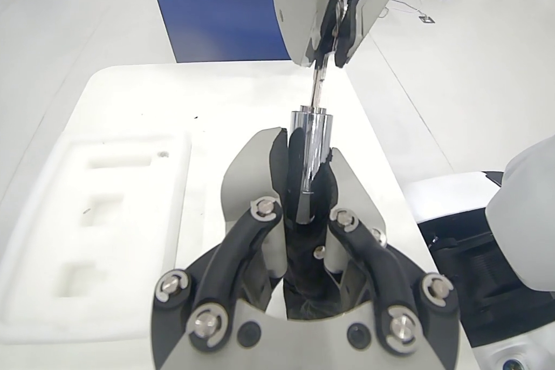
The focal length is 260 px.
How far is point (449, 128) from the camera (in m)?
1.480
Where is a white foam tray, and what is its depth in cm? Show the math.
Location: (94, 240)
Endpoints: (59, 342), (132, 137)
Span in pixels = √((132 - 59)² + (342 - 137)²) = 218 px
Actual span ≈ 29.4 cm
Distance from the camera = focal length · actual span / span in pixels = 260 · 29.4 / 218 = 35.1 cm
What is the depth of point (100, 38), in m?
1.654
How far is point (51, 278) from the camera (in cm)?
29.0
